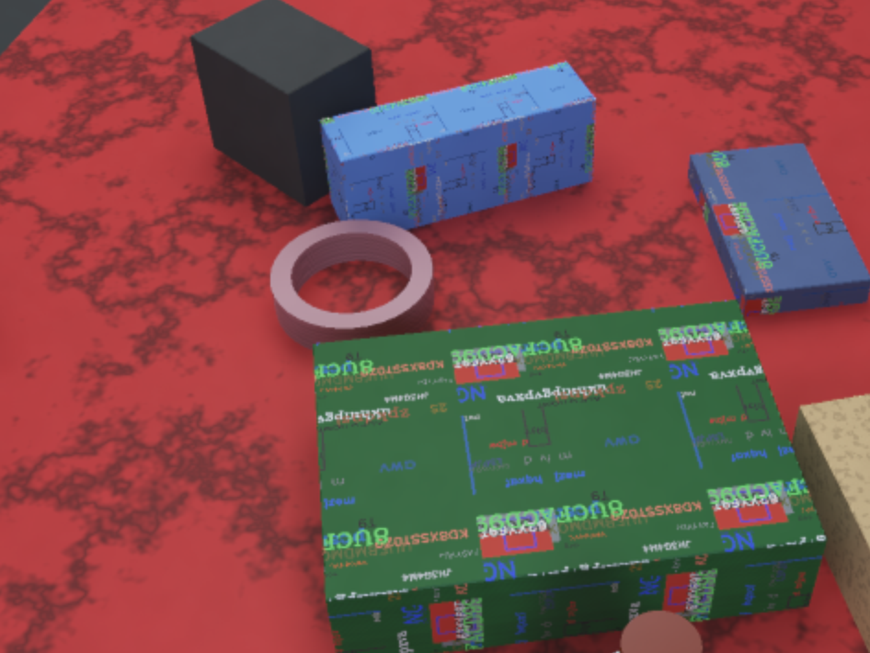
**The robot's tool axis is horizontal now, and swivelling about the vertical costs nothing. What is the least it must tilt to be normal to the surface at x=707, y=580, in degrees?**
0 degrees.

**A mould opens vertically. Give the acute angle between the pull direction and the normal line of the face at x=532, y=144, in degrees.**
90 degrees.

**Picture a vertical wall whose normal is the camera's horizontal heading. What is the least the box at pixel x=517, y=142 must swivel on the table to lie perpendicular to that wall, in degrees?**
74 degrees.

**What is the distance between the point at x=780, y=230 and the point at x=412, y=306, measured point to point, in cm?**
25 centimeters.

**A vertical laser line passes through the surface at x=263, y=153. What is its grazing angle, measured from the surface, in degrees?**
0 degrees.

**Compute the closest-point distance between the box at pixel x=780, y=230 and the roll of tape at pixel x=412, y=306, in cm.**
19 centimeters.

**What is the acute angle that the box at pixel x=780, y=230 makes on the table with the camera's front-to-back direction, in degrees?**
3 degrees.

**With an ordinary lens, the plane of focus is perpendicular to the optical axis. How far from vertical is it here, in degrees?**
44 degrees.

